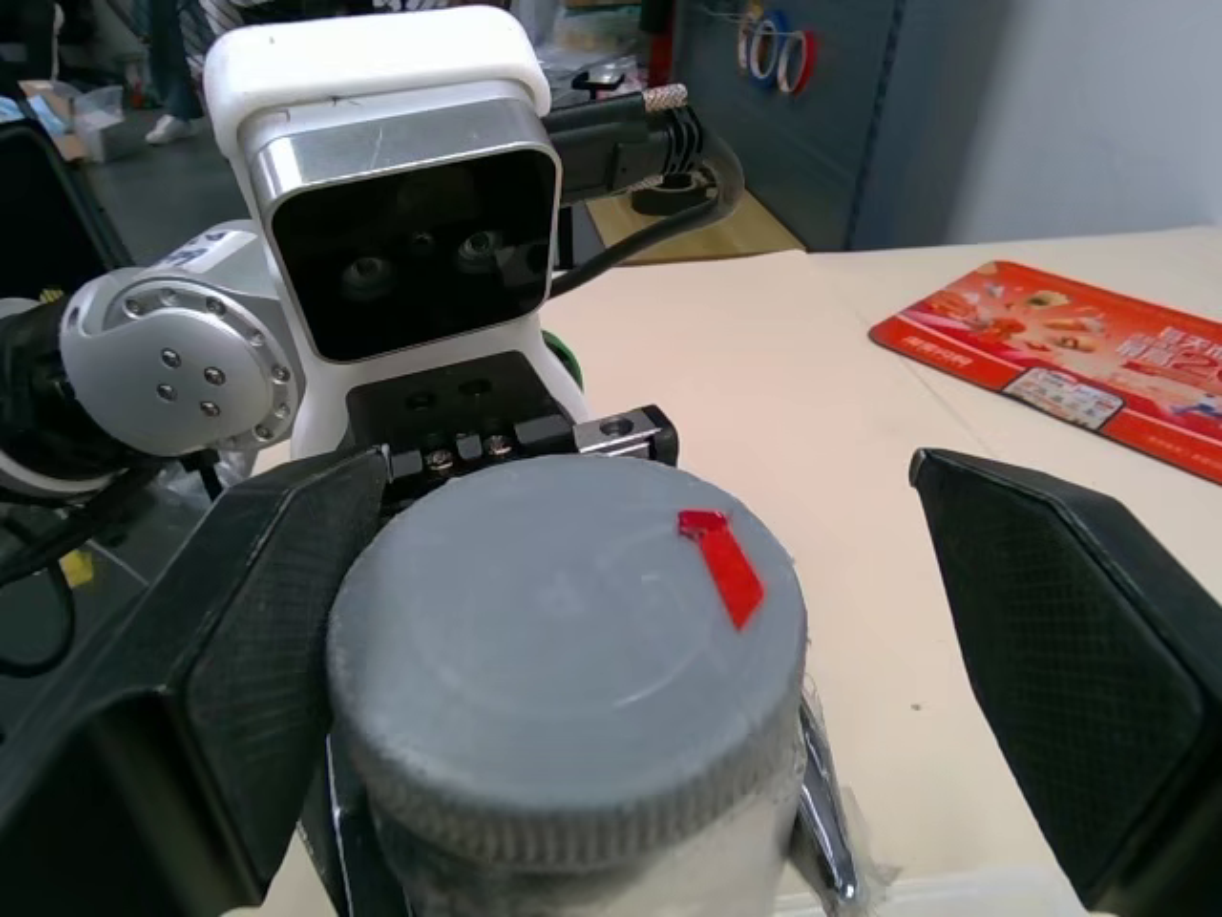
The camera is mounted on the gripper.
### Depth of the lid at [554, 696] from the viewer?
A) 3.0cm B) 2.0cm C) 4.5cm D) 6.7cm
D)

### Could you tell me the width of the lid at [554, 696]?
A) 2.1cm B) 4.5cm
B)

